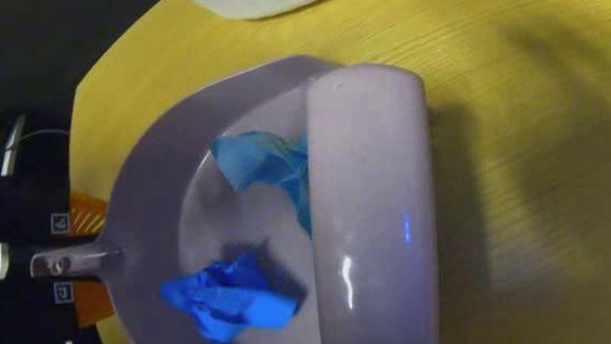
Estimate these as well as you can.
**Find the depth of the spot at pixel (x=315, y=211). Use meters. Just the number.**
0.101

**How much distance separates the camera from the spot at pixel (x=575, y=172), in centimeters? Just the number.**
13.6

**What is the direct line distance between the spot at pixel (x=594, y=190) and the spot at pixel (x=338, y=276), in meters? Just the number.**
0.139

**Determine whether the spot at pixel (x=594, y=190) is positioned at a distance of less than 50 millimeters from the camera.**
no

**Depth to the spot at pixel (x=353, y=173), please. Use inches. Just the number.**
3.7

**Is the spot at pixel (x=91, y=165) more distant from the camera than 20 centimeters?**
yes

